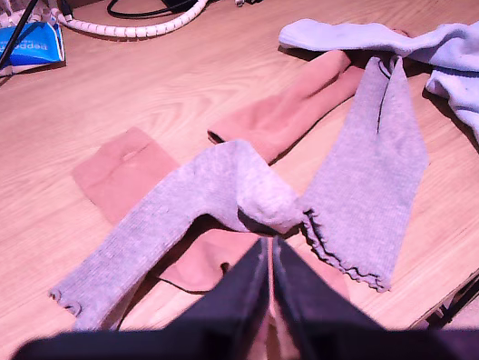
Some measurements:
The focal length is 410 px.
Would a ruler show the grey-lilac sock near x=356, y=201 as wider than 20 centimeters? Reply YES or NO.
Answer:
NO.
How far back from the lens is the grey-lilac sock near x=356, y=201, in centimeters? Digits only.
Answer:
33.2
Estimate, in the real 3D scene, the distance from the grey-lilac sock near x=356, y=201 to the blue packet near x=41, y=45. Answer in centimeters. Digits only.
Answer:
38.1
